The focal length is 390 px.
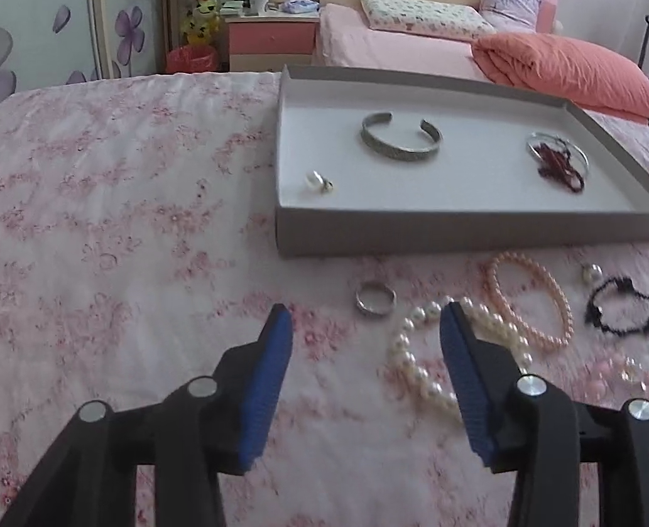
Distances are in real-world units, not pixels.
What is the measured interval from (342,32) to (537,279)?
159.7 cm

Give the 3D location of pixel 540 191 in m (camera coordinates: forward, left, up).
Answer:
(0.273, -0.174, 0.055)

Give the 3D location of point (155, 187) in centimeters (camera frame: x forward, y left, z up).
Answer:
(24.6, 11.8, 4.9)

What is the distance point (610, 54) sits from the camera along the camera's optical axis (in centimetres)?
100.7

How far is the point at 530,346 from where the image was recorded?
0.592 ft

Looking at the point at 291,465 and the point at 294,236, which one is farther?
the point at 294,236

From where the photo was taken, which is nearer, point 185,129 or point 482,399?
point 482,399

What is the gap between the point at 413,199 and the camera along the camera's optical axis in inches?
9.97

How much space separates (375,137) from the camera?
28.4 cm

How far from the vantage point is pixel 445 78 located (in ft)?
1.110

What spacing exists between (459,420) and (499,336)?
5.3 centimetres

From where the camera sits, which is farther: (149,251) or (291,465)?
(149,251)

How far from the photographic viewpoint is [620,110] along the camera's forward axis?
3.321 ft

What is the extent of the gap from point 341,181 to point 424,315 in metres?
0.118

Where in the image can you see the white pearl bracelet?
[406,358]

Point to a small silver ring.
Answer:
(376, 298)

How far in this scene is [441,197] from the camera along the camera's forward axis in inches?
10.11

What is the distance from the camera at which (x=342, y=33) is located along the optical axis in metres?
1.440

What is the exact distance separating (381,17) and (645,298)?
1.708 metres
